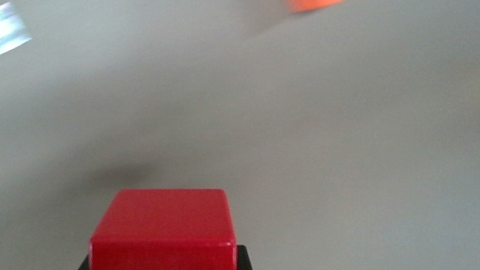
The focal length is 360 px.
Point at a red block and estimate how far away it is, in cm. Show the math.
Location: (162, 244)
Endpoints: (90, 267), (235, 267)
Span in the image = 235 - 90 = 145 px
Physical span ≈ 5.0 cm
Distance from the camera = focal length * physical span / span in the image = 360 * 5.0 / 145 = 12.4 cm
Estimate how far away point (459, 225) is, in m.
0.436
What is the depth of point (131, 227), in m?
0.129
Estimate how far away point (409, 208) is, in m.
0.407
